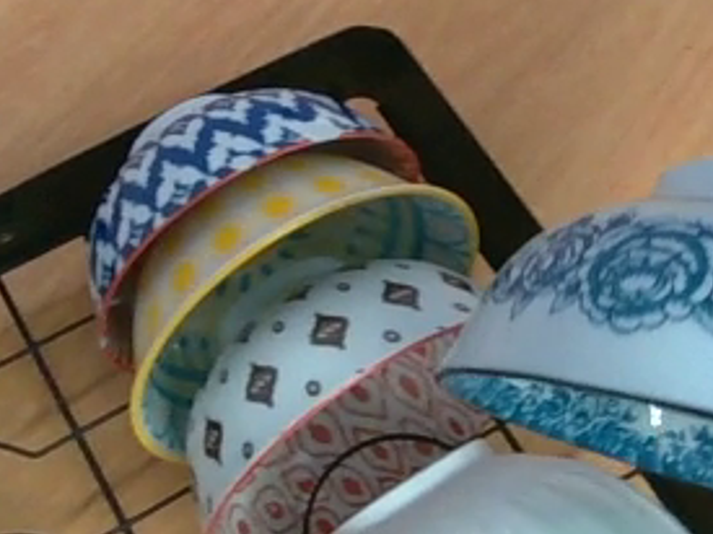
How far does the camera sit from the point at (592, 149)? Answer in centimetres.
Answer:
42.8 centimetres
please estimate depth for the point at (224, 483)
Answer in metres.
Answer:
0.269 metres
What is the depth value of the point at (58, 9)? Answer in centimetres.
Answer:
43.3 centimetres
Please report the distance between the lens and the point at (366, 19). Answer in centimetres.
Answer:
44.3 centimetres
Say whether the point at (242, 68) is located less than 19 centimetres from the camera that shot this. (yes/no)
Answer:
no
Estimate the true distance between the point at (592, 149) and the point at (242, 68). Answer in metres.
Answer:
0.151 metres
